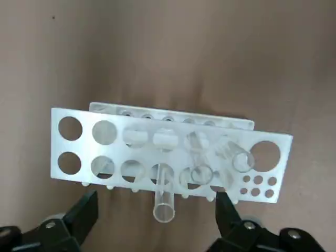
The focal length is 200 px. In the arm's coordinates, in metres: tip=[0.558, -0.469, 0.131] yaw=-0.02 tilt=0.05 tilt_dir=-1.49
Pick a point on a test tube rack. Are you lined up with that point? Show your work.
Test tube rack: pixel (170, 152)
Where the gripper would land: (160, 181)
Error right in the image ≈ 0.010 m
Error up in the image ≈ 0.023 m
Image right, in the arm's axes = (cos(yaw), sin(yaw)) = (cos(-0.02), sin(-0.02)) = (1.000, -0.020)
Image up, in the arm's axes = (-sin(yaw), cos(yaw)) = (0.020, 1.000)
Move = error right × image right + error up × image up = 0.010 × (1.000, -0.020) + 0.023 × (0.020, 1.000) = (0.010, 0.023) m
New position = tip + move = (0.558, -0.469) + (0.010, 0.023) = (0.568, -0.446) m
Distance to move = √(0.010² + 0.023²) = 0.025 m
Lined up (within 0.02 m)? 0.025 ≥ 0.02, so no
